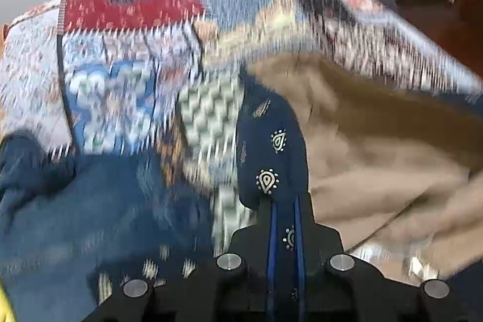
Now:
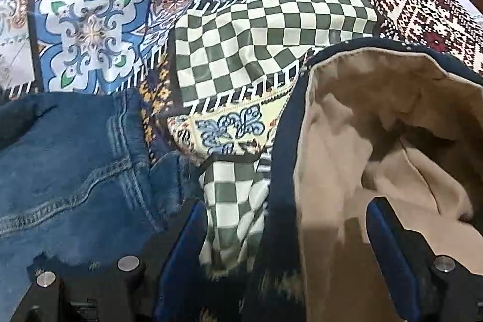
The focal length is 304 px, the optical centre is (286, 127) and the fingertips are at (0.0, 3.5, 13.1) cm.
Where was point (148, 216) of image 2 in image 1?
[177, 235]
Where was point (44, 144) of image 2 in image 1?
[86, 191]
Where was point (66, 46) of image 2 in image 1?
[94, 116]
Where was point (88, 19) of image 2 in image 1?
[109, 94]
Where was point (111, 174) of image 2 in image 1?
[144, 209]
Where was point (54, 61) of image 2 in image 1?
[86, 128]
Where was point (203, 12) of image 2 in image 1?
[198, 85]
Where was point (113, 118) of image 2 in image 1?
[140, 168]
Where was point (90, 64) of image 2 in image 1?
[115, 129]
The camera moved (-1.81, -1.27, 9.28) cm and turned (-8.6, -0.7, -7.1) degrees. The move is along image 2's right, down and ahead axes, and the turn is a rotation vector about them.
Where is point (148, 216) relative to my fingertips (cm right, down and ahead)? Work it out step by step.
In image 1: (177, 235)
Lens distortion: noticeable, but triangulation still works here
Without the rotation = (177, 235) rotated by (8.6, 0.7, 7.1) degrees = (176, 172)
Shift in y = 172 − 216 = -44 px
Pixels from centre = 172 − 127 = 45 px
Depth = (focal length × move down − pixels from centre × move ahead) ÷ shift = (304 × (-1.27) − 45 × 9.28) ÷ (-44) = (-386.08 − 417.6) ÷ (-44) = -803.68 ÷ (-44) = 18.3 cm
Right of the camera ≈ -9.3 cm
Down from the camera ≈ 6.0 cm
Offset = (right, down, depth) − fingertips = (-9.3, 6.0, 18.3) − (0.0, 3.5, 13.1) = (-9.3, 2.5, 5.2) cm
Would closing now pinch that exact spot? no
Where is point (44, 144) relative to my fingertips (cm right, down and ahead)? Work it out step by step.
In image 1: (86, 191)
Lens distortion: too large to triangulate
Depth by eye ≈ 20.3 cm
Right of the camera ≈ -21.2 cm
Down from the camera ≈ 1.5 cm
Offset = (right, down, depth) − fingertips = (-21.2, 1.5, 20.3) − (0.0, 3.5, 13.1) = (-21.2, -2.0, 7.2) cm
Would closing now pinch that exact spot? no
